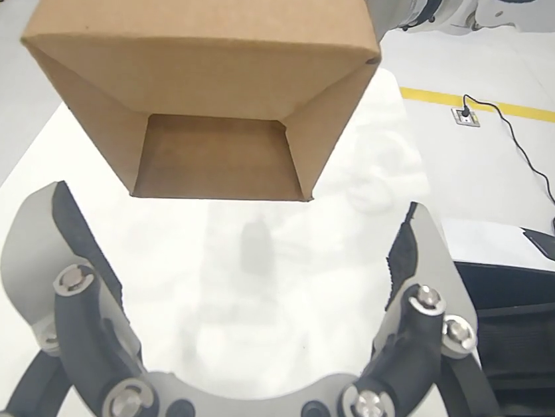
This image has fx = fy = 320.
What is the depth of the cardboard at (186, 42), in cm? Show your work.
Physical size ≈ 7.6 cm
Edge pixels: (23, 36), (378, 50)
Size in the image = sqrt((378 - 23)^2 + (50 - 36)^2) = 355 px
Distance = focal length * physical size / size in the image = 320 * 7.6 / 355 = 6.9 cm
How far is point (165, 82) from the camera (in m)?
0.078
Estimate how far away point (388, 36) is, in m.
2.026
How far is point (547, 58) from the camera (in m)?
1.985
